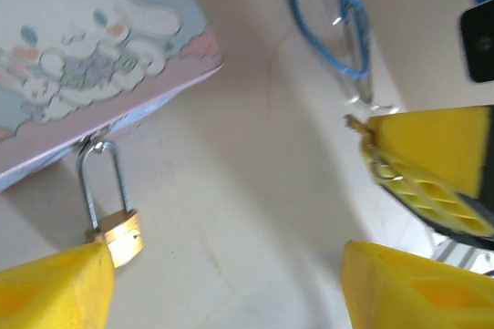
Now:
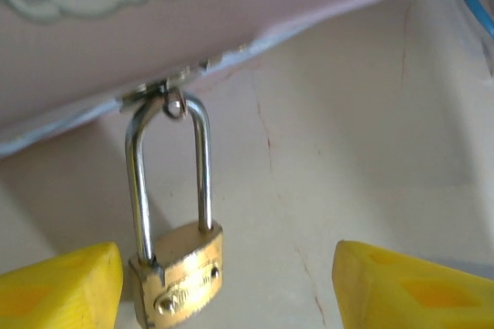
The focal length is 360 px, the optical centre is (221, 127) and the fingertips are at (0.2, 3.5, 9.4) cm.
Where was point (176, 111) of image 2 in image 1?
[99, 148]
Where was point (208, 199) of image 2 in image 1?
[126, 194]
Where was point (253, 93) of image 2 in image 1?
[155, 135]
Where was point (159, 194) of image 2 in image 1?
[100, 198]
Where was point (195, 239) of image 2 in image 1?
[121, 217]
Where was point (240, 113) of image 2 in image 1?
[147, 148]
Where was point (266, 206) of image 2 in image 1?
[171, 202]
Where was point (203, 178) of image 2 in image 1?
[121, 182]
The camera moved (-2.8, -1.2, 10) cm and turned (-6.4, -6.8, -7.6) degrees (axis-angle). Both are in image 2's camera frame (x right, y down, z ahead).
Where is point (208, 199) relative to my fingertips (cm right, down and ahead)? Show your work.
Same point in image 1: (126, 194)
Lens distortion: small
Without the rotation = (126, 194) rotated by (6.4, 6.8, 7.6) degrees = (166, 142)
Shift in y = 142 - 199 = -57 px
Pixels from centre = 142 - 127 = 15 px
Depth = (focal length * move down - pixels from centre * move ahead) / shift = (360 * (-1.2) - 15 * 10) / (-57) = (-432 - 150) / (-57) = -582 / (-57) = 10.2 cm
Right of the camera = (x - centre x) * depth / focal length = (208 - 221) * 10.2 / 360 = -0.4 cm
Down from the camera = (y - centre y) * depth / focal length = (199 - 127) * 10.2 / 360 = 2.0 cm
From the fingertips = (right, down, depth) - fingertips = (-0.4, 2.0, 10.2) - (0.2, 3.5, 9.4) = (-0.6, -1.5, 0.8) cm
Between the fingers? maybe
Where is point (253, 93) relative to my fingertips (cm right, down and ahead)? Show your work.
Same point in image 1: (155, 135)
Lens distortion: small
Without the rotation = (155, 135) rotated by (6.4, 6.8, 7.6) degrees = (200, 89)
Shift in x = 200 - 253 = -53 px
Pixels from centre = 200 - 221 = -21 px
Depth = (focal length * move right - pixels from centre * move ahead) / shift = (360 * (-2.8) - (-21) * 10) / (-53) = (-1008 - (-210)) / (-53) = -798 / (-53) = 15.1 cm
Right of the camera = (x - centre x) * depth / focal length = (253 - 221) * 15.1 / 360 = 1.3 cm
Down from the camera = (y - centre y) * depth / focal length = (93 - 127) * 15.1 / 360 = -1.4 cm
From the fingertips = (right, down, depth) - fingertips = (1.3, -1.4, 15.1) - (0.2, 3.5, 9.4) = (1.1, -4.9, 5.7) cm
Between the fingers? no
